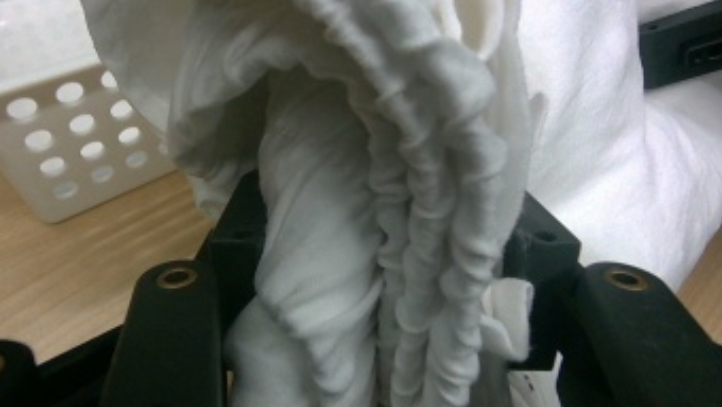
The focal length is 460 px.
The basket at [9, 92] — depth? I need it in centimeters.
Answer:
Approximately 13 centimeters.
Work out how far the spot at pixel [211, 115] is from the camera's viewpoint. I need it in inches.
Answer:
Approximately 3 inches.
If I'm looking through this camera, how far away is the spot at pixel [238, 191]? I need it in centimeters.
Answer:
Approximately 9 centimeters.
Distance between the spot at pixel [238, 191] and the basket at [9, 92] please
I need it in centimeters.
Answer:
Approximately 9 centimeters.
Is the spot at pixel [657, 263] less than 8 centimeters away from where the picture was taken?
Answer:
No.
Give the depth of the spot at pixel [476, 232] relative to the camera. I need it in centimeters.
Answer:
Approximately 6 centimeters.
